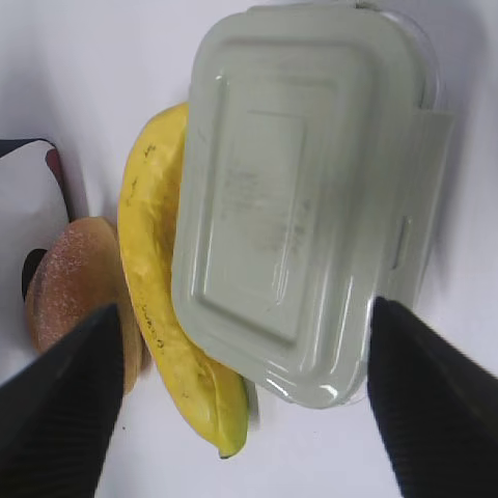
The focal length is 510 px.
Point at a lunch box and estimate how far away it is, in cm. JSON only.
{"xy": [299, 198], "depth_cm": 17.7}
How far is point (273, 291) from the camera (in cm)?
18.9
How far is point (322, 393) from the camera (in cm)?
18.2
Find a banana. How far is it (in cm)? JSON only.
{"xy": [159, 281], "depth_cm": 27.5}
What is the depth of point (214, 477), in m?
0.311
